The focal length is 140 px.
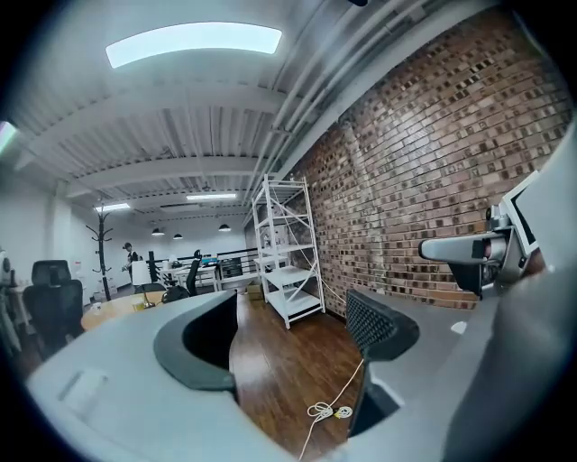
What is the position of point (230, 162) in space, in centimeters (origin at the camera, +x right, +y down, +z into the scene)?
(-127.8, -130.0, 252.6)

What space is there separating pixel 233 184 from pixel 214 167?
1.519 m

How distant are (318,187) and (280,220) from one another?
0.715 metres

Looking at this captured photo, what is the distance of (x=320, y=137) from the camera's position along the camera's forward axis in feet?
5.071

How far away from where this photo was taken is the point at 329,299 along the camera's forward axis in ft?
5.414

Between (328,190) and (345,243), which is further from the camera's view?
(328,190)

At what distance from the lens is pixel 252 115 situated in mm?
1659

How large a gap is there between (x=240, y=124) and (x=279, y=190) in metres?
1.257

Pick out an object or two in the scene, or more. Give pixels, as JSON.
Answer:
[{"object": "long light panel", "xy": [195, 41]}, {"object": "coat stand", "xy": [102, 256]}]

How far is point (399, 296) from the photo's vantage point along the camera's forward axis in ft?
2.804

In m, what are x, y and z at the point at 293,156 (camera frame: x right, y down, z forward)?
(0.014, -1.200, 2.211)

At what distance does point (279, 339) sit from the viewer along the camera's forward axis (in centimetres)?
128.4

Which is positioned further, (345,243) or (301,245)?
(301,245)

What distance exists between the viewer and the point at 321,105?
1456mm

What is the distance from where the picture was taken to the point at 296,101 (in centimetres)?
131.7

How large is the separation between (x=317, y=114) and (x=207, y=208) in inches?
166.61

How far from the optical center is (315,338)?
1.237 m

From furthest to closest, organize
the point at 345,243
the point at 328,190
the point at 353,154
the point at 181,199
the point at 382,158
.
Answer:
the point at 181,199 → the point at 328,190 → the point at 345,243 → the point at 353,154 → the point at 382,158
